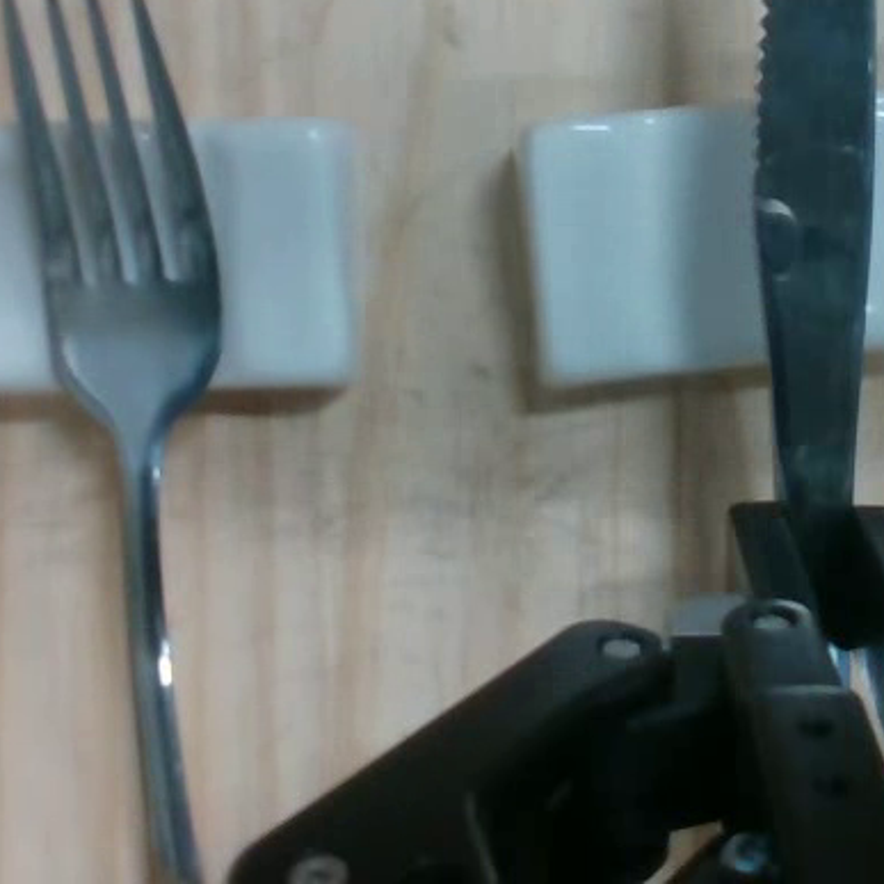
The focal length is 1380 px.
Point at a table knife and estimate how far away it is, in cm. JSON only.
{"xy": [816, 177], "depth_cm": 17.8}
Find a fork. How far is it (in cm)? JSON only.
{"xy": [117, 277], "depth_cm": 21.3}
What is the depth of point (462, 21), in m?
0.235
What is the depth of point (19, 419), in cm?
22.9
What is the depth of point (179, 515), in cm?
23.1
